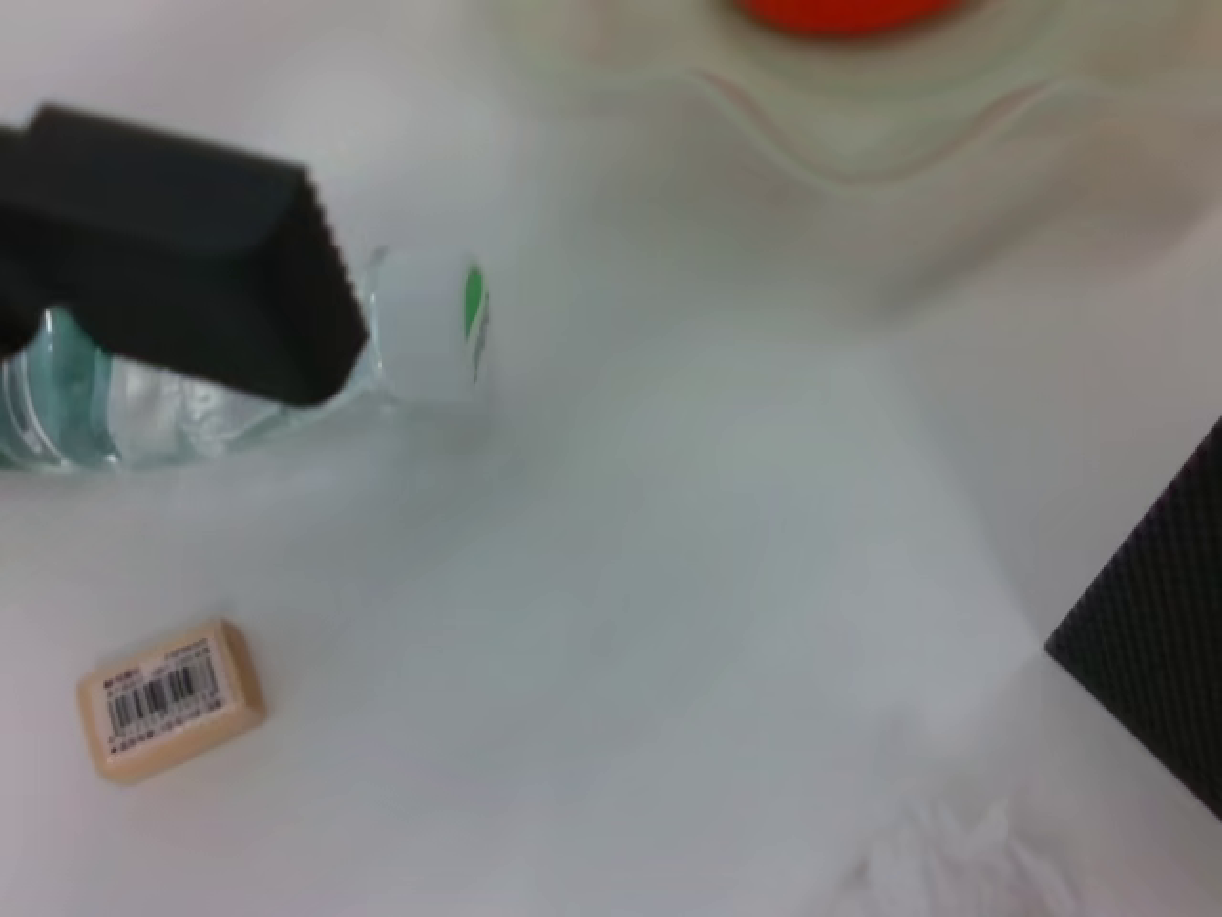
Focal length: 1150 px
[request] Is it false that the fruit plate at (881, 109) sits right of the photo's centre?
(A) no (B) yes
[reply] A
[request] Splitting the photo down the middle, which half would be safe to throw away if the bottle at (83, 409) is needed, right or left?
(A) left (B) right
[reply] B
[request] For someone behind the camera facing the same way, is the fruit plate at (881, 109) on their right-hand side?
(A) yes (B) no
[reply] A
